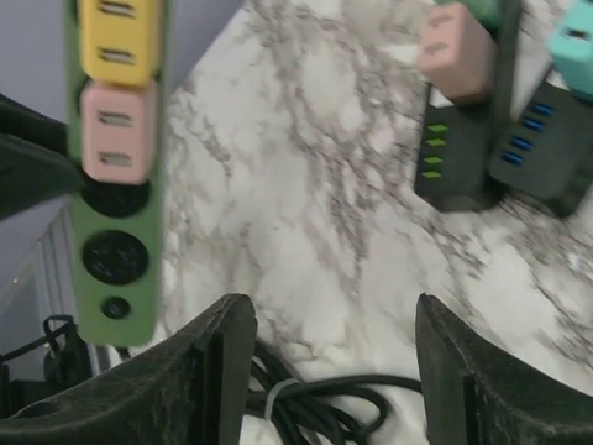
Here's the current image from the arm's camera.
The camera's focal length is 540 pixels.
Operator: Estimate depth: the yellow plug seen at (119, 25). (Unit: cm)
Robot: 22.1 centimeters.
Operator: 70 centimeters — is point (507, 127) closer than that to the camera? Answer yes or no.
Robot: Yes.
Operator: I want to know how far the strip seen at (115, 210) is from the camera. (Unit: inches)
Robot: 12.0 inches.
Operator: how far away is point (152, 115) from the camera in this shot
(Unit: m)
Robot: 0.244 meters.
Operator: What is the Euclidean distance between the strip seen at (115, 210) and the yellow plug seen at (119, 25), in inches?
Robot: 4.5 inches.
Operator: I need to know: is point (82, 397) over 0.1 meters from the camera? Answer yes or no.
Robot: No.
